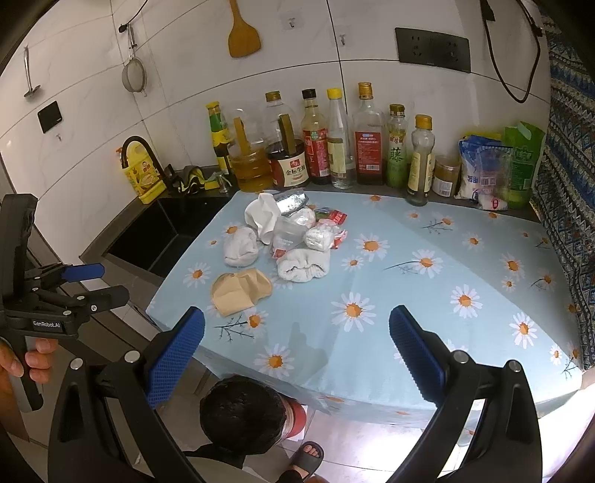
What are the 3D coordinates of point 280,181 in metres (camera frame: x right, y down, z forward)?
(-0.038, -0.167, 0.564)

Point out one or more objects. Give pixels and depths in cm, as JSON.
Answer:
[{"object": "light blue daisy-print tablecloth", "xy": [428, 297], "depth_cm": 30.0}]

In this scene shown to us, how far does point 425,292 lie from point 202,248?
0.45m

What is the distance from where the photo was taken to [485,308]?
255 millimetres

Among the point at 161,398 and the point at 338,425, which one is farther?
the point at 338,425

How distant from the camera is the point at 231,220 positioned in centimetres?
53.8

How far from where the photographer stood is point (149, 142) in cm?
74.7

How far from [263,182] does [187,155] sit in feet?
1.27

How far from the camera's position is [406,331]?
8.8 centimetres

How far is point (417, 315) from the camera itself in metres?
0.28

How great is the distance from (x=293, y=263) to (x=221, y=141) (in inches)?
17.96

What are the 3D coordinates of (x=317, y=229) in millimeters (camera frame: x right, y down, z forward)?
(35, -27, 347)

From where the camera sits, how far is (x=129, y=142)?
52.2cm

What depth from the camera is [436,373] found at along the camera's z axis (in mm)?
61

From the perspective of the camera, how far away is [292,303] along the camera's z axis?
34.5 centimetres

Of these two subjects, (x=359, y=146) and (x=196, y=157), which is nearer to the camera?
(x=359, y=146)

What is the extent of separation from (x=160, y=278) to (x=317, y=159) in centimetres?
46.1

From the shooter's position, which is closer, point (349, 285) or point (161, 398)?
point (161, 398)
